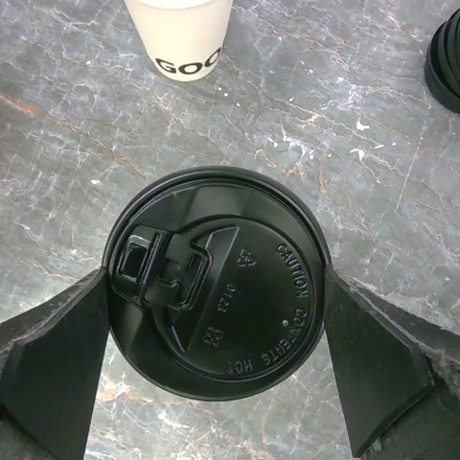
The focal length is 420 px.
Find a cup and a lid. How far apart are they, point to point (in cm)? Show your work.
Cup: at (180, 24), depth ≈ 26.7 cm
Lid: at (217, 256), depth ≈ 14.8 cm
Offset in the image plane ≈ 14.5 cm
Depth offset = 26.7 - 14.8 = 11.9 cm
Total distance = √(offset in the image plane² + depth offset²) = √(14.5² + 11.9²) = 18.8 cm
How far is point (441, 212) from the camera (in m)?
0.34
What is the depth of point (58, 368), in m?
0.10
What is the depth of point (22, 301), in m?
0.32
